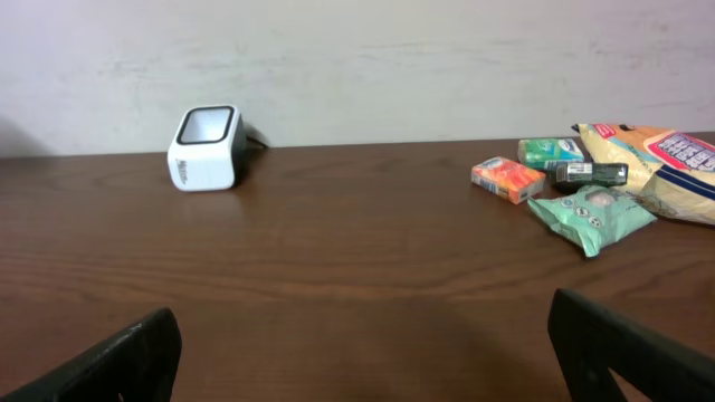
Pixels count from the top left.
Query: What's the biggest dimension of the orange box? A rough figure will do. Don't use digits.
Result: Eight centimetres.
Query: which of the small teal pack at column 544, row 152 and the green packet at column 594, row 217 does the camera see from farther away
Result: The small teal pack.
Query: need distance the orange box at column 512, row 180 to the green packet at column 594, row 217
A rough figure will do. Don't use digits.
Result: Ten centimetres.
